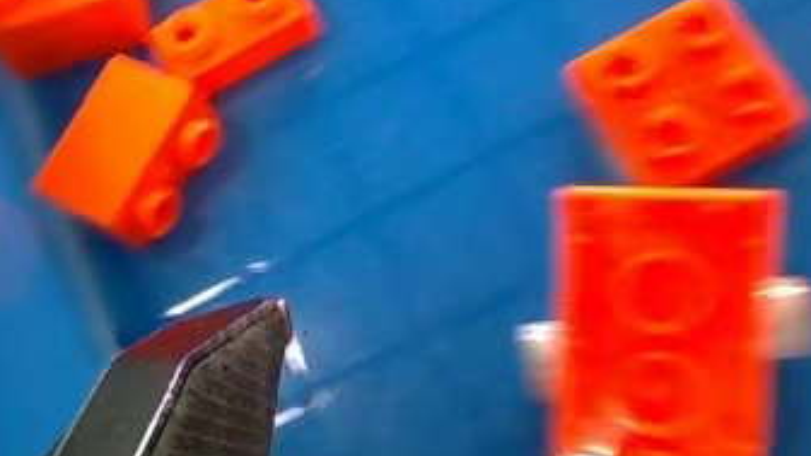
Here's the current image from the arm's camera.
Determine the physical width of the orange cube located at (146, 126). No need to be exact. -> Roughly 2 centimeters
